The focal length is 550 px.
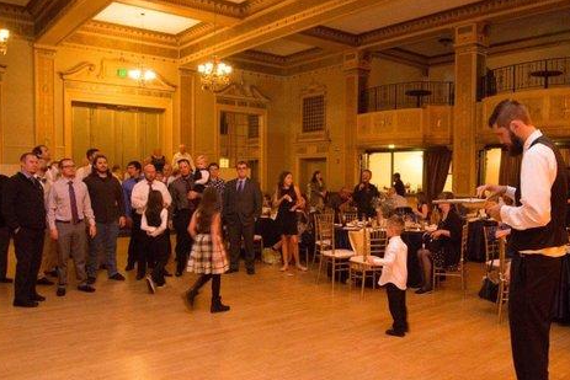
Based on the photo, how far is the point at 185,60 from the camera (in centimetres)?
1445

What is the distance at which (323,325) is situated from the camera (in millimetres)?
5280

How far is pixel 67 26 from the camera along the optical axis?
1135 cm

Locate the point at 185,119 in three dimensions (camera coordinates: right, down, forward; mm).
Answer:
(-2643, -1861, 14901)

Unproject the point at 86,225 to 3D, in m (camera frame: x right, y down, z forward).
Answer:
(-2.55, 0.46, 7.22)

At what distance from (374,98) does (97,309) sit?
11250 millimetres

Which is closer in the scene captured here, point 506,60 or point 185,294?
point 185,294

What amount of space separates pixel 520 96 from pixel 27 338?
9.72 metres

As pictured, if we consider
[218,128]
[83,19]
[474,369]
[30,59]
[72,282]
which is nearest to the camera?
[474,369]

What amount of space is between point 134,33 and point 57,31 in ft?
7.98

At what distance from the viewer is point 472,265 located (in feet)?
29.4

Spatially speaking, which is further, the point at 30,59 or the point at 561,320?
the point at 30,59

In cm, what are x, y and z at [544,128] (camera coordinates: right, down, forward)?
(511, -121, 1056)

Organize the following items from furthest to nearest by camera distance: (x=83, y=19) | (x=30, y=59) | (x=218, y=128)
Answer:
(x=218, y=128), (x=30, y=59), (x=83, y=19)

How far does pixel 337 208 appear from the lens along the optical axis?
12.3m

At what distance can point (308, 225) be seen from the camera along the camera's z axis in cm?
908

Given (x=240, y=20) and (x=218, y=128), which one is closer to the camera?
(x=240, y=20)

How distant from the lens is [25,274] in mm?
5979

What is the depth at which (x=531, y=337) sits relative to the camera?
2.85 metres

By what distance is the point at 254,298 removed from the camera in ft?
21.3

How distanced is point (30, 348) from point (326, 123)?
1204 cm

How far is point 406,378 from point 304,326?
154cm

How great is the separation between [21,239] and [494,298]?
202 inches
